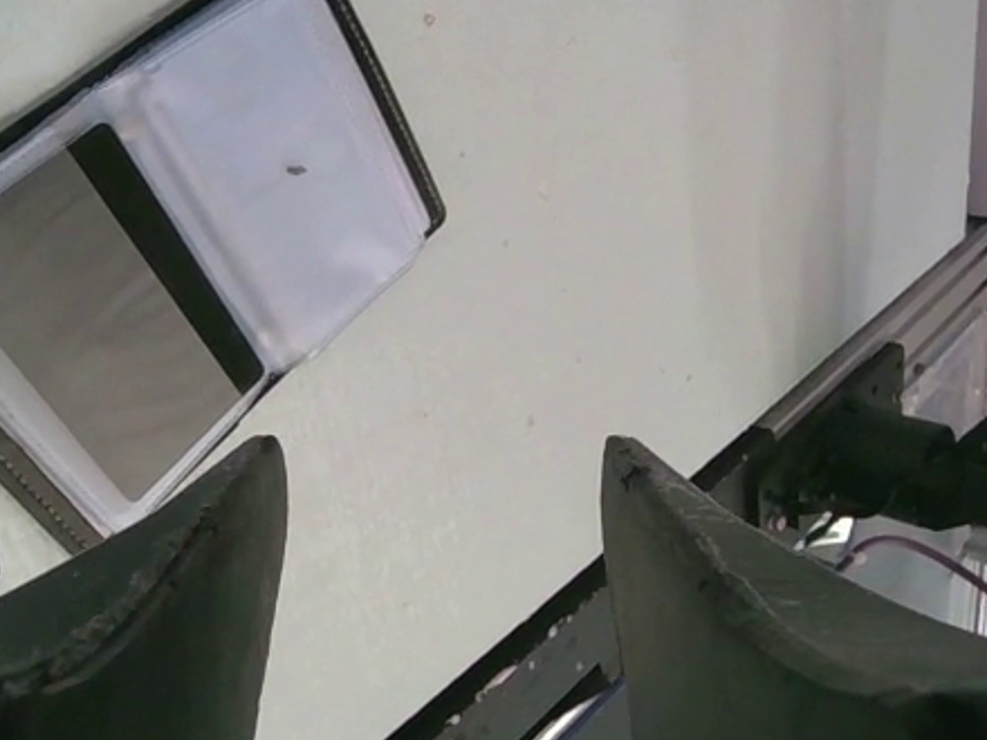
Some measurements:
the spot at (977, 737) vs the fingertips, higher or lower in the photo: lower
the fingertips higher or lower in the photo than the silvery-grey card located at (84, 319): lower
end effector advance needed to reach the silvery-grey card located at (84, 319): 77 mm
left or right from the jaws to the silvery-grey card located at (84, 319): left
